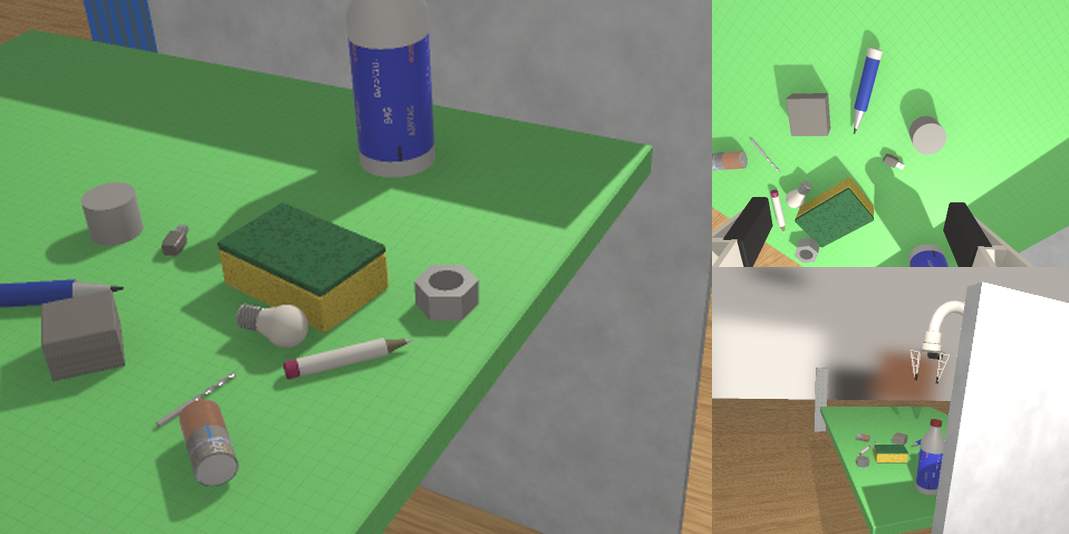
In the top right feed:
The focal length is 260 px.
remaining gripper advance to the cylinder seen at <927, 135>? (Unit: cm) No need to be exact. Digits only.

22

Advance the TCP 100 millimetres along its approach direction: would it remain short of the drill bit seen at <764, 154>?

yes

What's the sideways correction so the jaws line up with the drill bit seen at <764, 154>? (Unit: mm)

left 144

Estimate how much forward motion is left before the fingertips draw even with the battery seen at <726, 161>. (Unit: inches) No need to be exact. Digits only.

9

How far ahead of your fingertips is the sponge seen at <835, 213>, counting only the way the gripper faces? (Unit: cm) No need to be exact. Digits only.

22

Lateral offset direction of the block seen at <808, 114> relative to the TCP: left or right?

left

